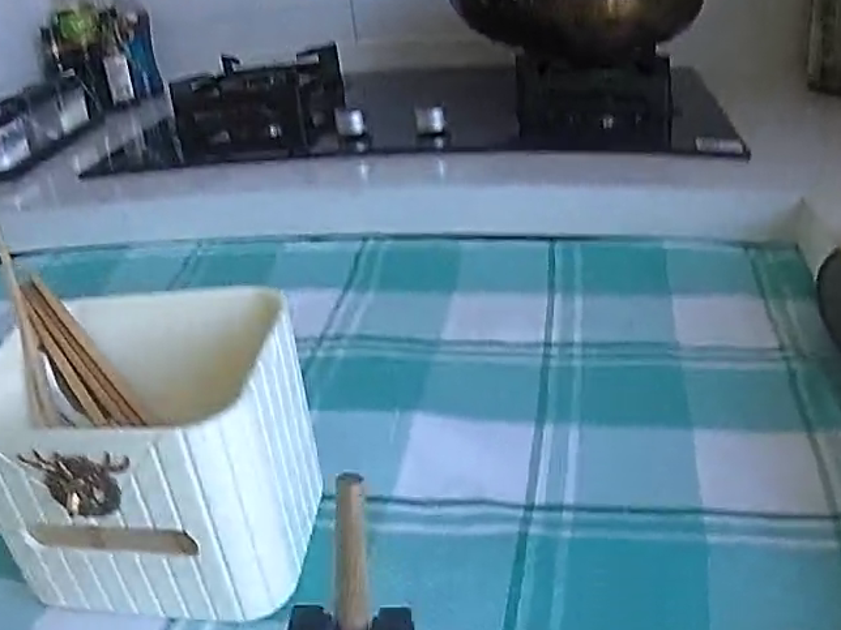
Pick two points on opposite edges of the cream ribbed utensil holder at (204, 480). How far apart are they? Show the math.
True span ≈ 17.9 cm
Opposite edges: (106, 611), (160, 292)
Apparent span = √((160 - 106)² + (611 - 292)²) = 324 px
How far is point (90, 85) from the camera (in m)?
1.16
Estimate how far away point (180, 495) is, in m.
0.35
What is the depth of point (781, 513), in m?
0.40
